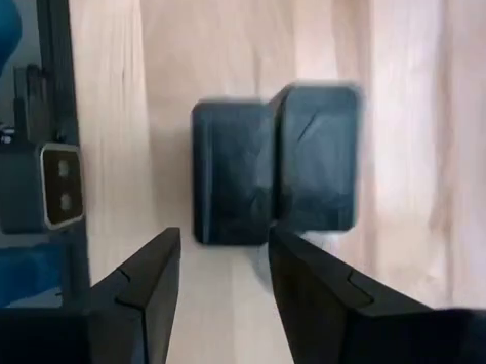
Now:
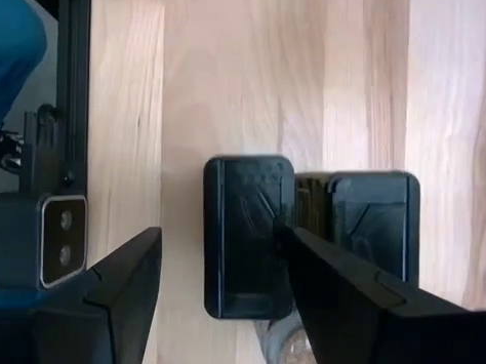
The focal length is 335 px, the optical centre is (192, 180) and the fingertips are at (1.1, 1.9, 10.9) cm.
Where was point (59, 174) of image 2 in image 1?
[52, 131]
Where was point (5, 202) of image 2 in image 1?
[5, 153]
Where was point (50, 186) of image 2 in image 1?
[45, 139]
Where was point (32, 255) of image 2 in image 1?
[35, 199]
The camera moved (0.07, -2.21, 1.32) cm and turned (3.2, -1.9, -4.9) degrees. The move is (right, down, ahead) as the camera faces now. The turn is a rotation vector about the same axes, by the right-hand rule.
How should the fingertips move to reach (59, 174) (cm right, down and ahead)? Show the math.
Same point in image 1: (52, 131)
Lens distortion: small
With the camera's turn undone = (52, 131) rotated by (-3.2, 1.9, 4.9) degrees = (70, 139)
Shift in y = 139 − 174 = -35 px
Pixels from centre = 139 − 180 = -41 px
Depth = (focal length × move down − pixels from centre × move ahead) ÷ shift = (335 × (-2.21) − (-41) × 1.32) ÷ (-35) = (-740.35 − (-54.12)) ÷ (-35) = -686.23 ÷ (-35) = 19.6 cm
Right of the camera = (x − centre x) × depth ÷ focal length = (59 − 192) × 19.6 ÷ 335 = -7.8 cm
Down from the camera = (y − centre y) × depth ÷ focal length = (174 − 180) × 19.6 ÷ 335 = -0.4 cm
From the fingertips = (right, down, depth) − fingertips = (-7.8, -0.4, 19.6) − (1.1, 1.9, 10.9) = (-8.9, -2.3, 8.7) cm
If I closed now, would that point be between the fingertips? no
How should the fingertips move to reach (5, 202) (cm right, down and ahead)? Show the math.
Same point in image 1: (5, 153)
Lens distortion: small
With the camera's turn undone = (5, 153) rotated by (-3.2, 1.9, 4.9) degrees = (22, 157)
Shift in y = 157 − 202 = -45 px
Pixels from centre = 157 − 180 = -23 px
Depth = (focal length × move down − pixels from centre × move ahead) ÷ shift = (335 × (-2.21) − (-23) × 1.32) ÷ (-45) = (-740.35 − (-30.36)) ÷ (-45) = -709.99 ÷ (-45) = 15.8 cm
Right of the camera = (x − centre x) × depth ÷ focal length = (5 − 192) × 15.8 ÷ 335 = -8.8 cm
Down from the camera = (y − centre y) × depth ÷ focal length = (202 − 180) × 15.8 ÷ 335 = 1.0 cm
From the fingertips = (right, down, depth) − fingertips = (-8.8, 1.0, 15.8) − (1.1, 1.9, 10.9) = (-9.9, -0.9, 4.9) cm
If I closed now, would that point be between the fingertips? no
